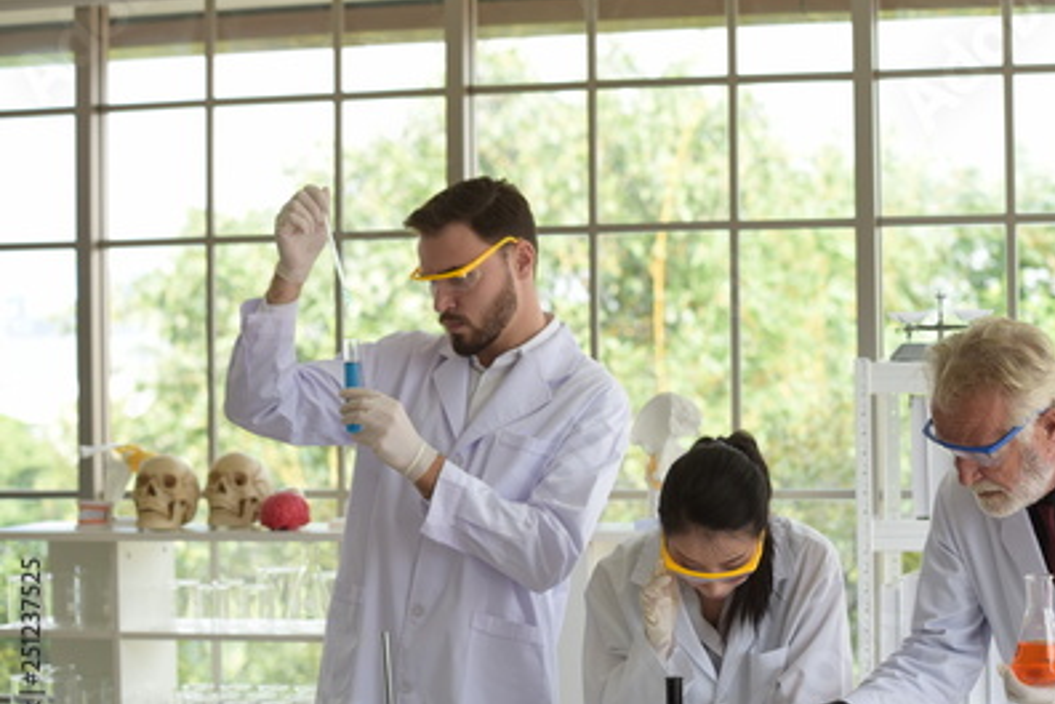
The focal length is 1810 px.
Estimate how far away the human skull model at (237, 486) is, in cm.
435.9
